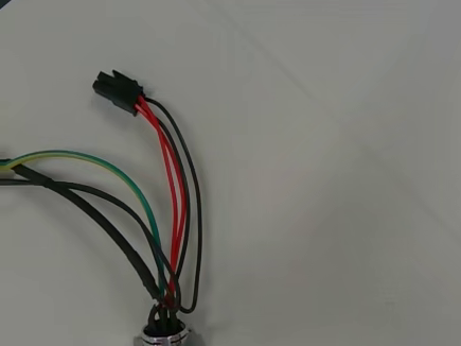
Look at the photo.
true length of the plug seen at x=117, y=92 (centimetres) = 2.6
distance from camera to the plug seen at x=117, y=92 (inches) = 8.7
